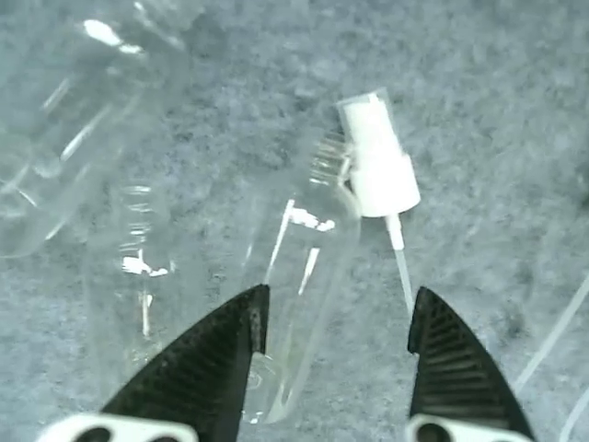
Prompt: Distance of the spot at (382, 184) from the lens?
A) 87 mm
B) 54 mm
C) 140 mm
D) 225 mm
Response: C)

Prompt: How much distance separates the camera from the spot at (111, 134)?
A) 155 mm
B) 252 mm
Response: A)

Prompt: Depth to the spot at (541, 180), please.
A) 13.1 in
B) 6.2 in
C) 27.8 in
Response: B)

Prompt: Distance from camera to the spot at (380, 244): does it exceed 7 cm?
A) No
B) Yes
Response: B)

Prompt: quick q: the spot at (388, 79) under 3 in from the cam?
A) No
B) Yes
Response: A)

